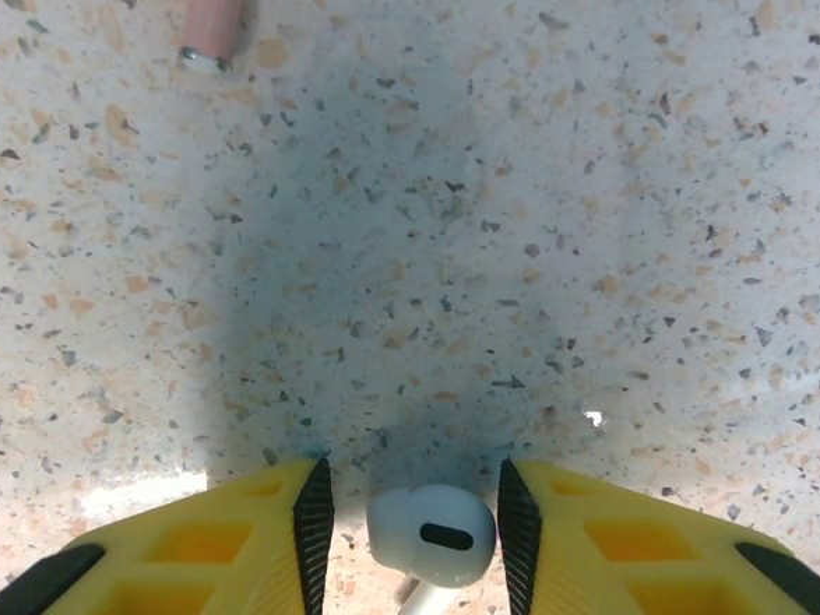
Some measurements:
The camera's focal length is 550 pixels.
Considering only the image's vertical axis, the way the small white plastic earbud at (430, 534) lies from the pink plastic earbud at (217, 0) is down.
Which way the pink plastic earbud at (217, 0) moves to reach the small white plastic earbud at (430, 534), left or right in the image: right.
